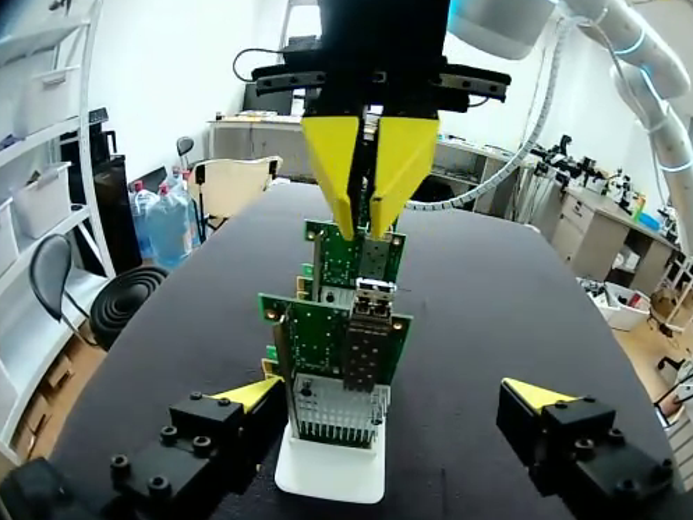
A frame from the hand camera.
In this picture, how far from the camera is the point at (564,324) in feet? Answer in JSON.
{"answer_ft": 1.1}
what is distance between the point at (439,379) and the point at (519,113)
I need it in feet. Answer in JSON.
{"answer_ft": 10.0}
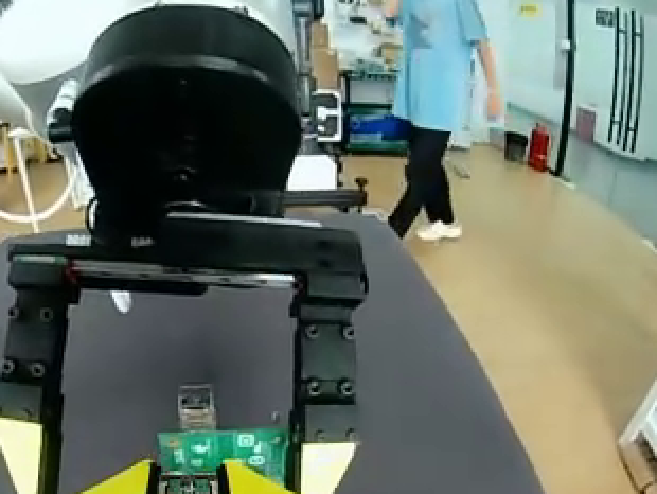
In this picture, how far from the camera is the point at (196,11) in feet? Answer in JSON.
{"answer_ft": 0.4}
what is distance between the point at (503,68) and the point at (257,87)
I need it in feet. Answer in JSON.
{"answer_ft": 16.1}
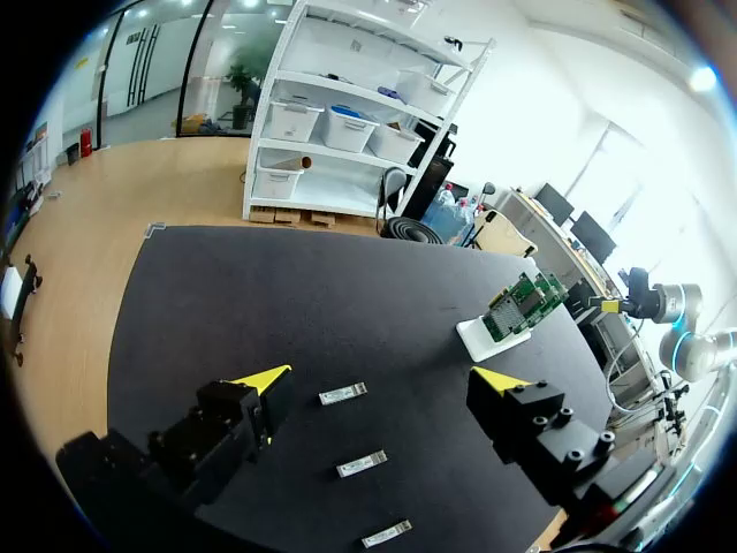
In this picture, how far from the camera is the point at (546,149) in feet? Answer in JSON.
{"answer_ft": 7.3}
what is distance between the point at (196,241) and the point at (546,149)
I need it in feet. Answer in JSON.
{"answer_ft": 11.5}
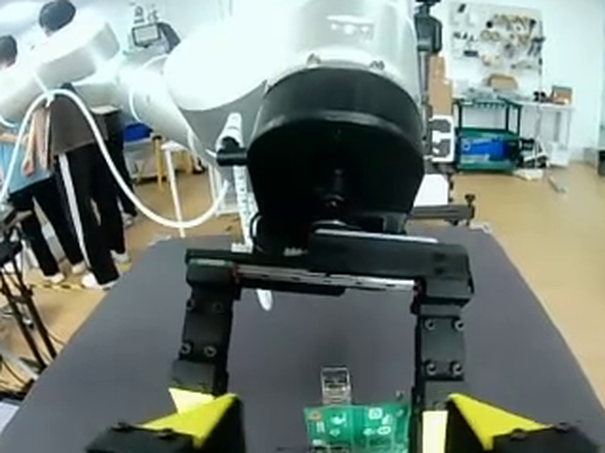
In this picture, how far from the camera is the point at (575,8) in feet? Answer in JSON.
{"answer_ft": 10.3}
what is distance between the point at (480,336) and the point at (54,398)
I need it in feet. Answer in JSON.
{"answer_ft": 1.8}
